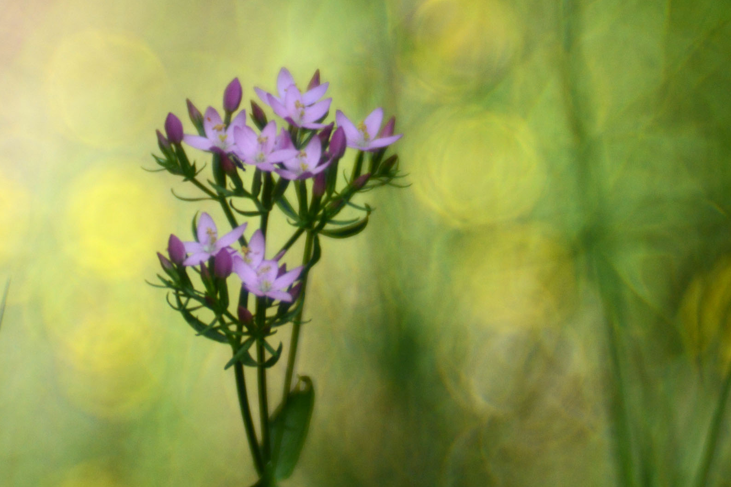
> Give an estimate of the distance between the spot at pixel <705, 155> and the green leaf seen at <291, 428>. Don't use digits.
one hundred ninety millimetres
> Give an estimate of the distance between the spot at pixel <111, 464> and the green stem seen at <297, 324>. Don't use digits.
one hundred sixty-seven millimetres
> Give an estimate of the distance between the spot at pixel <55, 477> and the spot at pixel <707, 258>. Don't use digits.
two hundred twenty-nine millimetres
